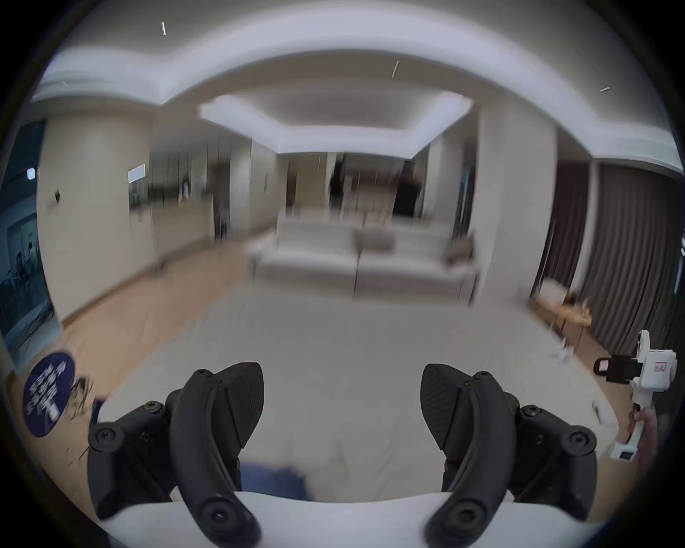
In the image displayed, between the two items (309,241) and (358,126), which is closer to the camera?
(309,241)

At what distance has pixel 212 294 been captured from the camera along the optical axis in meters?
2.031

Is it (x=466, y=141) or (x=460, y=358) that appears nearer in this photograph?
(x=460, y=358)

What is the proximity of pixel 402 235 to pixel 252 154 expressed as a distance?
411.8cm

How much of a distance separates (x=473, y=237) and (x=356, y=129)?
11.948 ft

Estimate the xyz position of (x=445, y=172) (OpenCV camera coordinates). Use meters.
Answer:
(1.934, -1.927, 3.193)

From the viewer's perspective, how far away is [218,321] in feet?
2.726

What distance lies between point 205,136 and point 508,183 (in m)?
5.213

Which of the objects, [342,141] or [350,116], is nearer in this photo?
[350,116]

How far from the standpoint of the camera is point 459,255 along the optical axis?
2.050 metres

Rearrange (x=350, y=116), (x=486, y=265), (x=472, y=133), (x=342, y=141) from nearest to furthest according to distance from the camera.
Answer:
(x=486, y=265), (x=472, y=133), (x=350, y=116), (x=342, y=141)

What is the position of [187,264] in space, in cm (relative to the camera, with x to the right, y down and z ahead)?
(-268.8, -18.8, 285.0)

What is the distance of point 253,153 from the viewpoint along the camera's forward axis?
4079 mm

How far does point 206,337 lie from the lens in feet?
2.327

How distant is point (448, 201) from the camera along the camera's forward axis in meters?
3.378

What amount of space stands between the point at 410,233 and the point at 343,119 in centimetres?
288.6

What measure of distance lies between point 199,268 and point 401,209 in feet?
11.738

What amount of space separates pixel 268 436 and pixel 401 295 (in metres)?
1.902

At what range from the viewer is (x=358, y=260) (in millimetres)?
2384

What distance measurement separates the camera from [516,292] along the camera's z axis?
177.9 centimetres

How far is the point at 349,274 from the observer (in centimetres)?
209.8

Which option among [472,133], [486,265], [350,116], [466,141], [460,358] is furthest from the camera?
[350,116]

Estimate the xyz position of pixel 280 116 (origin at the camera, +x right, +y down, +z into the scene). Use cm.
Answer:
(-124.5, -318.3, 311.7)
